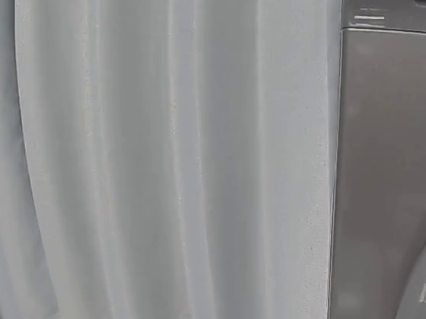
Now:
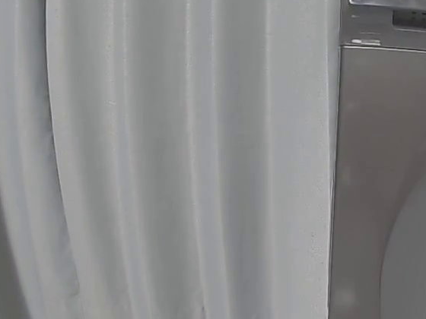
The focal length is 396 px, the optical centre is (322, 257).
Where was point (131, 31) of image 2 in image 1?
[105, 23]
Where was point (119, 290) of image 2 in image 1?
[100, 309]
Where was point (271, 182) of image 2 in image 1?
[264, 193]
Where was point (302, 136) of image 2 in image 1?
[298, 141]
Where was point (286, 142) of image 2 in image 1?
[280, 147]
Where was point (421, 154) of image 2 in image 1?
out of view
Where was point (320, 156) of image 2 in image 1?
[319, 164]
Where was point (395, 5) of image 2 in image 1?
out of view
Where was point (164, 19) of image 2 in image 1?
[143, 9]
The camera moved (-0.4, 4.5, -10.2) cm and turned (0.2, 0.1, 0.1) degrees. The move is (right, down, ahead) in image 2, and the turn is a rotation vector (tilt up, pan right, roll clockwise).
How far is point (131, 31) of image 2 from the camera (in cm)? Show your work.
Same point in image 1: (105, 23)
Lens distortion: too large to triangulate
Depth by eye ≈ 73.0 cm
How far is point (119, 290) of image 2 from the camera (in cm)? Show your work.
Same point in image 1: (100, 309)
Lens distortion: too large to triangulate
Depth by eye ≈ 102.4 cm
